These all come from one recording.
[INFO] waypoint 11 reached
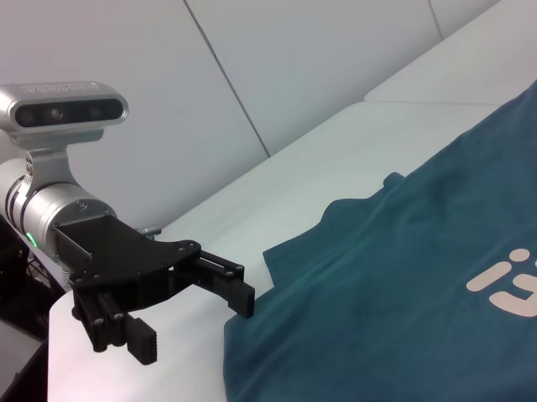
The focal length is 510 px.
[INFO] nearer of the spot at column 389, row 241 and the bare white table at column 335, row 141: the spot at column 389, row 241
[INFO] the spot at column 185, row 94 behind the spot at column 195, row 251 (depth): 19.8 inches
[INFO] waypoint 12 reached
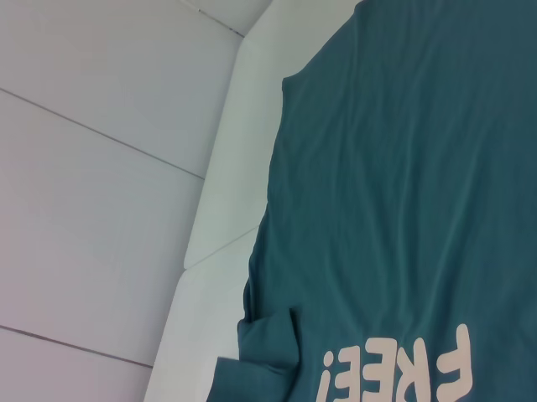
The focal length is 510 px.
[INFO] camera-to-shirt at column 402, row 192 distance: 17.7 inches
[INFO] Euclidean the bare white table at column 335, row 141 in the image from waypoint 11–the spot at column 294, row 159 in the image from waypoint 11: 2.8 inches
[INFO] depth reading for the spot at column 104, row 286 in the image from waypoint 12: 37.1 inches
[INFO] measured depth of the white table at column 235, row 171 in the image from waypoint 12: 35.5 inches
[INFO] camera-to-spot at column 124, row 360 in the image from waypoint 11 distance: 20.6 inches
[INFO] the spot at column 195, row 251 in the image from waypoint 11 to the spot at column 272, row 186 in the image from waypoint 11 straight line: 16.0 inches
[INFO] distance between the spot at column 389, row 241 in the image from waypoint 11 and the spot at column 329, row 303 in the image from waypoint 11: 3.2 inches
